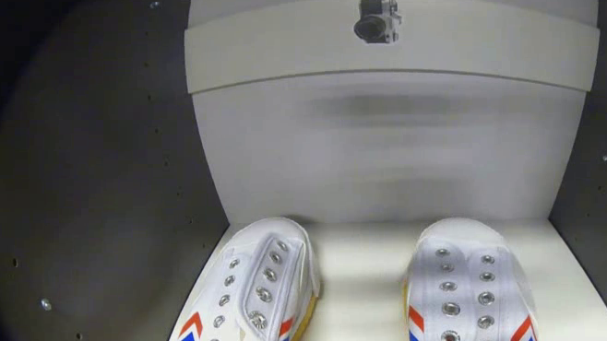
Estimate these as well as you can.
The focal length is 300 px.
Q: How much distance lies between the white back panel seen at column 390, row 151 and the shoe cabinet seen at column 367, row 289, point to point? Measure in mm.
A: 135 millimetres
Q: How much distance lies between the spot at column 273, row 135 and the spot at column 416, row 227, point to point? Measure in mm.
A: 170 millimetres
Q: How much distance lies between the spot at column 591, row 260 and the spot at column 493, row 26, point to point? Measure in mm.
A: 243 millimetres
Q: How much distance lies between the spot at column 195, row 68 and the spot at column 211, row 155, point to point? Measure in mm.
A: 100 millimetres
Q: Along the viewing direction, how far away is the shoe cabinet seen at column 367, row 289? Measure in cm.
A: 22.0 centimetres
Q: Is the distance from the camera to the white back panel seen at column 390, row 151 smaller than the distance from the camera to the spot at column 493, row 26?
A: no
